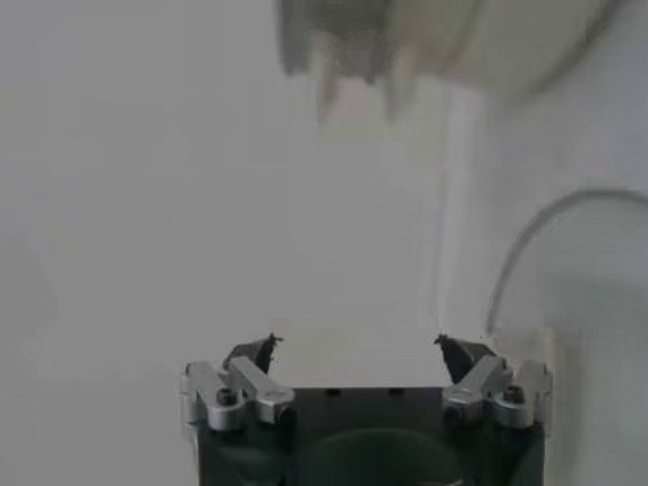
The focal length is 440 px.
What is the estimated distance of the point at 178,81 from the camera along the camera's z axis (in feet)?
1.974

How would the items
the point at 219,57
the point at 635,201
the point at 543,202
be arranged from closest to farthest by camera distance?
the point at 635,201, the point at 543,202, the point at 219,57

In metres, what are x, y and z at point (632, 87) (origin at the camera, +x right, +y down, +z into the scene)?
(0.183, -0.092, 0.250)

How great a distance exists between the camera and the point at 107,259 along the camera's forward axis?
0.619 meters

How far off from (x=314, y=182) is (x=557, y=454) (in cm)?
45.8

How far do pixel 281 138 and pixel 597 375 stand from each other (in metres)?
0.489

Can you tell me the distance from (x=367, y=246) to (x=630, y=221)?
1.377 feet

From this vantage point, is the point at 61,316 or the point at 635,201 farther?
the point at 61,316

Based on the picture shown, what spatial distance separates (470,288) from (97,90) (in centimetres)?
55.3

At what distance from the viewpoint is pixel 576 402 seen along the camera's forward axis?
27.8cm

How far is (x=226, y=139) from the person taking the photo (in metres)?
0.618

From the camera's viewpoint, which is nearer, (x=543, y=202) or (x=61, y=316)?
(x=543, y=202)

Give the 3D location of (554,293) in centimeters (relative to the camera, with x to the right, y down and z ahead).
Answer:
(17.1, 3.7, 31.4)

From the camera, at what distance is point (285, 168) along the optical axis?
63.3cm

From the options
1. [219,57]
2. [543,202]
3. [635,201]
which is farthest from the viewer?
[219,57]

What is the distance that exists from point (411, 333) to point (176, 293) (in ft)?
1.165

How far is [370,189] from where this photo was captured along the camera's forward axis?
0.641 meters

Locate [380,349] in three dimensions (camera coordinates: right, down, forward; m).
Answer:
(0.088, 0.163, 0.666)

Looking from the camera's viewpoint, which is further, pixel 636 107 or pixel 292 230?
pixel 292 230

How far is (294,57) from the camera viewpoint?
0.627 m

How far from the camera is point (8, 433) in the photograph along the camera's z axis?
60.5 cm

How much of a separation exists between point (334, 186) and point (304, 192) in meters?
0.045

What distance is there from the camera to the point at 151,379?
629mm
